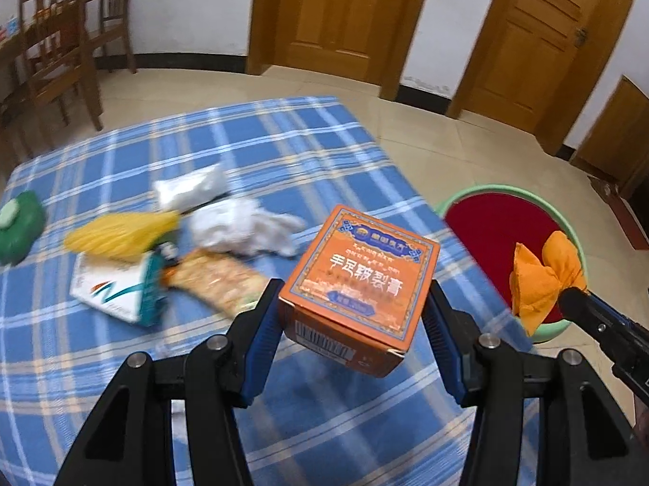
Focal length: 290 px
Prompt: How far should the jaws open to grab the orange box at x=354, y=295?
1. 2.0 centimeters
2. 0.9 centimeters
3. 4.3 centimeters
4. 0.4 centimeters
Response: 3.

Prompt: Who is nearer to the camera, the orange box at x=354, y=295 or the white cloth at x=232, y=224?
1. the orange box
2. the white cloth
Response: 1.

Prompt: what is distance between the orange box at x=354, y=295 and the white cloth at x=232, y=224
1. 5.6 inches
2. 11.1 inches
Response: 1.

